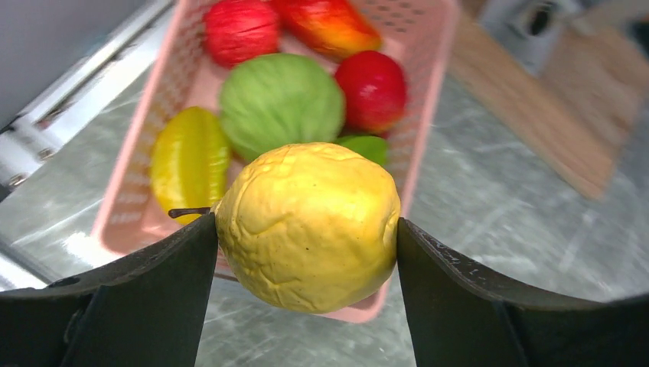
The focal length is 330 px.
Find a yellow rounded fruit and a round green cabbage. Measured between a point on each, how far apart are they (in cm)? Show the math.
Yellow rounded fruit: pixel (307, 208), depth ≈ 11.9 cm
Round green cabbage: pixel (282, 97), depth ≈ 23.0 cm
Gap in the image plane ≈ 7.3 cm
Depth gap = 23.0 − 11.9 = 11.1 cm
Straight-line distance = √(gap in the image plane² + depth gap²) = √(7.3² + 11.1²) = 13.3 cm
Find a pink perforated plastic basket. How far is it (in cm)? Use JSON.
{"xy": [415, 22], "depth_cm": 32.1}
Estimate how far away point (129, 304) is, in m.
0.074
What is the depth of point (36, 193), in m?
0.269
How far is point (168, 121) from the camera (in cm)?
26.8
